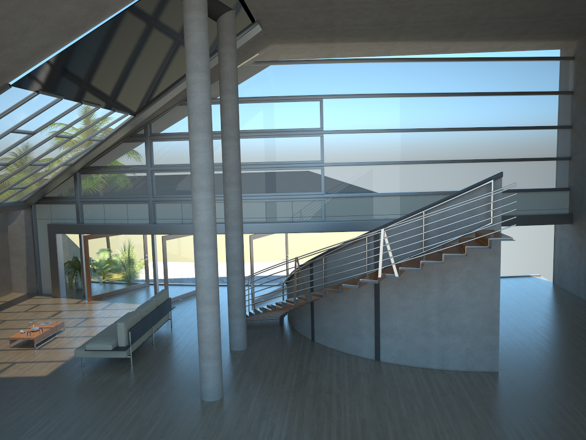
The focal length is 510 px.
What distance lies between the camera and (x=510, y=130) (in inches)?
570

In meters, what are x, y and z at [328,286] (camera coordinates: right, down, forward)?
(0.75, 1.38, 10.59)

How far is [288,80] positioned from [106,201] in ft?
21.1

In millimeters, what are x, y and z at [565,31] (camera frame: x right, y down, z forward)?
(7036, -4865, 13094)

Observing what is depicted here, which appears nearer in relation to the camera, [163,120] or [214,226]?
[214,226]

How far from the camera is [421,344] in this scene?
9.51 meters

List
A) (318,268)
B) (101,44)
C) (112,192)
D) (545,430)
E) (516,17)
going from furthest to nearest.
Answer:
(112,192)
(516,17)
(318,268)
(101,44)
(545,430)

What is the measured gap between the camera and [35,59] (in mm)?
7859

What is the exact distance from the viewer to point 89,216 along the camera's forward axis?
1529 centimetres

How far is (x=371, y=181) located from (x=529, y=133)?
4790 mm

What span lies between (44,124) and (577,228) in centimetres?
1388

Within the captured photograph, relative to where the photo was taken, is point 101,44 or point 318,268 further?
point 318,268

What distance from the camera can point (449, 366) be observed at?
940cm

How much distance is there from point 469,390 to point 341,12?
7.99 m

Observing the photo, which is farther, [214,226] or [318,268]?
[318,268]

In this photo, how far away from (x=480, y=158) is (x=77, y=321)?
11833 mm

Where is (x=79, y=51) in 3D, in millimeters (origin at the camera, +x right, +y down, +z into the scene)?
(-3487, -2740, 8278)

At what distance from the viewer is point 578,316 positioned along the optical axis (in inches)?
490

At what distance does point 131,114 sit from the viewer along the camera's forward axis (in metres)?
12.9

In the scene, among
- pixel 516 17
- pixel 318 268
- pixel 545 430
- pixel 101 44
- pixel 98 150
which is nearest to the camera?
pixel 545 430

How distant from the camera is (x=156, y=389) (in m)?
8.91

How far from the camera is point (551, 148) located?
1464 centimetres

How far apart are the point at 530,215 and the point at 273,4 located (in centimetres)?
930
